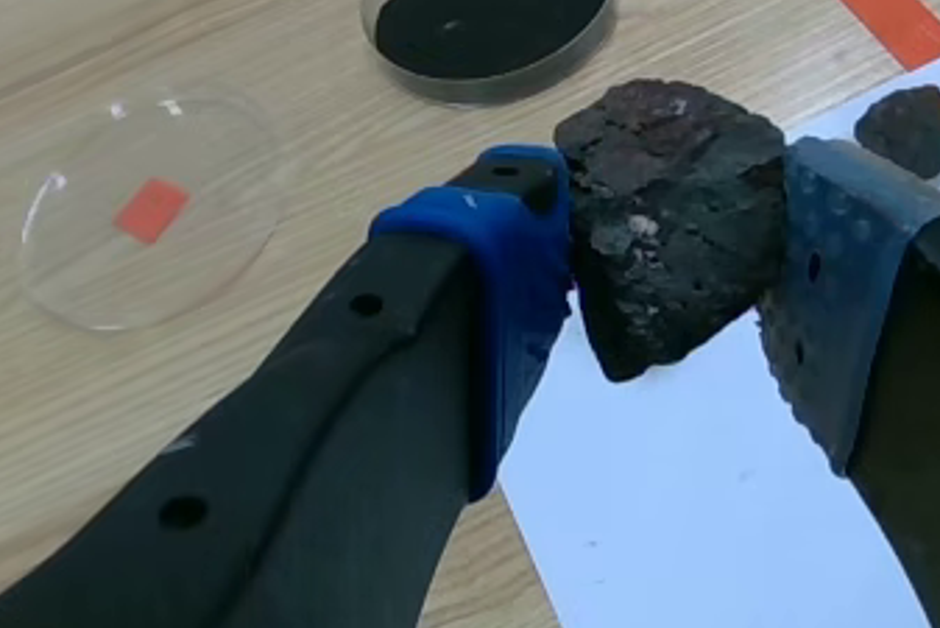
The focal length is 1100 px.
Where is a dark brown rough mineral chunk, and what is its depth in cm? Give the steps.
Location: (679, 196)
Endpoints: (661, 81), (697, 343)
Apparent size = √((697 − 661)² + (343 − 81)²) = 264 px
True size ≈ 3.2 cm
Distance = focal length × true size ÷ apparent size = 1100 × 3.2 ÷ 264 = 13.3 cm
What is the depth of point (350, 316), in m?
0.098
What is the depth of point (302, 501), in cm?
8.0
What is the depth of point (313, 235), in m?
0.331
